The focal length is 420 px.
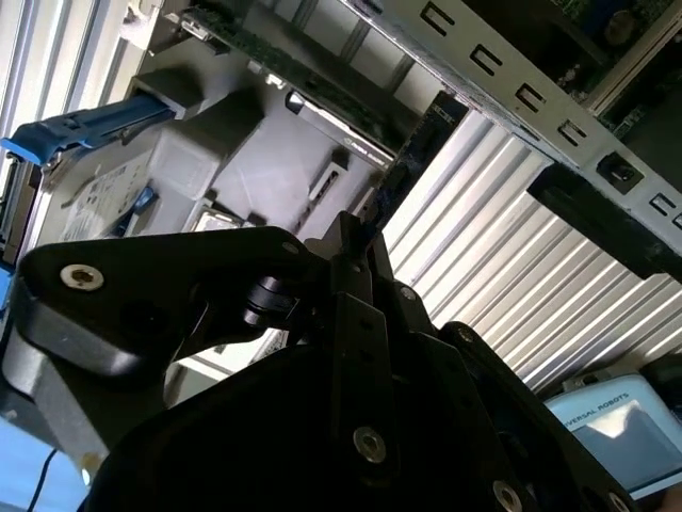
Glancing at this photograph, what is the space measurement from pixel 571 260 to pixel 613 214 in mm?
202

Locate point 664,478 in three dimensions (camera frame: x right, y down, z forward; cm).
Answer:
(37.8, 26.0, 48.8)

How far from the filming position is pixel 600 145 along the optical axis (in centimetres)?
16.0

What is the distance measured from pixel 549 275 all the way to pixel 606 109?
152 mm

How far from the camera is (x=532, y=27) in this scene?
0.156 m

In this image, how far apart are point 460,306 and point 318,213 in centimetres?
16.7

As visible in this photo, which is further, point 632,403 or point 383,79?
point 632,403

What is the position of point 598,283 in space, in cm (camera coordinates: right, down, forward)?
(24.0, 2.6, 38.8)

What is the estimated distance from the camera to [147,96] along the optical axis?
0.896 feet

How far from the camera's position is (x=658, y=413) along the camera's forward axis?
0.429m

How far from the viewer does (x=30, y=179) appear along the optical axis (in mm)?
189

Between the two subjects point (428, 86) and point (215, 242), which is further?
point (428, 86)

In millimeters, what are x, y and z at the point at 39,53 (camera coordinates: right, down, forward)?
(-219, -147, 304)

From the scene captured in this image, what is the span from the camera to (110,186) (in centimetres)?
25.9

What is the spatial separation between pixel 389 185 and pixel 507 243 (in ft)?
0.878

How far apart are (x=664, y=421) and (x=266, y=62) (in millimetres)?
513

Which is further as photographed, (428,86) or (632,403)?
(632,403)

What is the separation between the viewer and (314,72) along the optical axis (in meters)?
0.300

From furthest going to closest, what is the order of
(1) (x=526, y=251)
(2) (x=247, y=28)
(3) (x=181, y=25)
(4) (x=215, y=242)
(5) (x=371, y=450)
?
(1) (x=526, y=251), (2) (x=247, y=28), (3) (x=181, y=25), (4) (x=215, y=242), (5) (x=371, y=450)

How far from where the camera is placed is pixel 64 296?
6.8 cm

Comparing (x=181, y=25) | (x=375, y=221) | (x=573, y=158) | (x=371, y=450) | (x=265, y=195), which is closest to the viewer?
(x=371, y=450)

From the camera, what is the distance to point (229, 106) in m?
0.284
